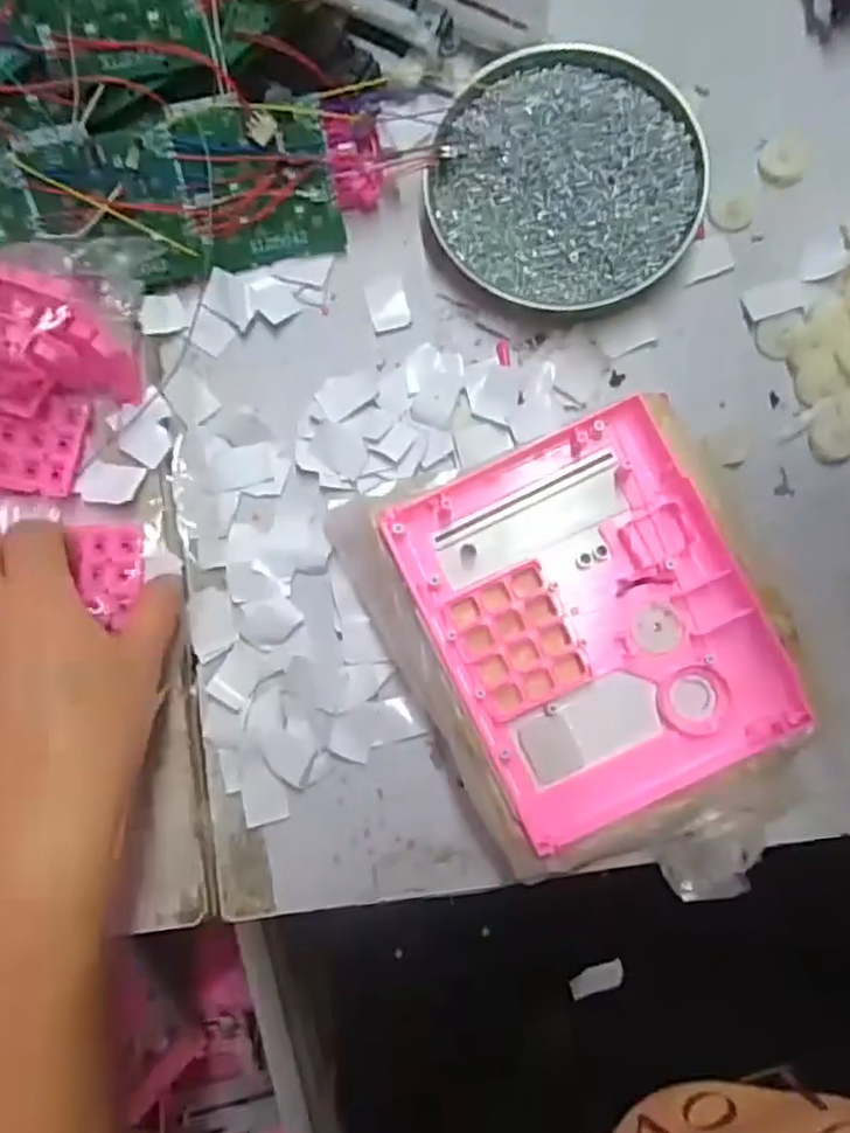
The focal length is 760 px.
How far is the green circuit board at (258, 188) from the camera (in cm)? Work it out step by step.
Opposite edges: (216, 105), (253, 269)
Real size ≈ 8.3 cm
Size in the image = √((253 − 216)² + (269 − 105)²) = 168 px
Depth = focal length × real size ÷ size in the image = 760 × 8.3 ÷ 168 = 37.5 cm
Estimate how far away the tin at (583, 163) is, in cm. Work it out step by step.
Opposite edges: (422, 179), (710, 179)
Real size ≈ 14.4 cm
Size in the image = 710 − 422 = 288 px
Depth = focal length × real size ÷ size in the image = 760 × 14.4 ÷ 288 = 38.0 cm
